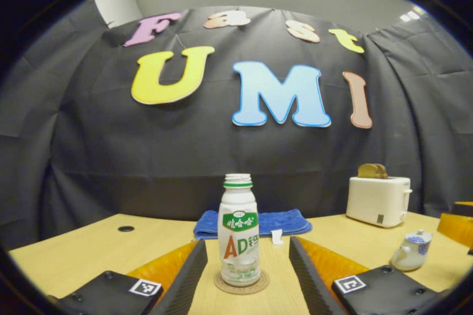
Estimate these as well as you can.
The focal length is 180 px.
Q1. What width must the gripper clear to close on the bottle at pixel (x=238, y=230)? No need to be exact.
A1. Around 6 centimetres across.

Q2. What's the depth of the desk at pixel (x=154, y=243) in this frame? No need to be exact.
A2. Maybe 39 centimetres.

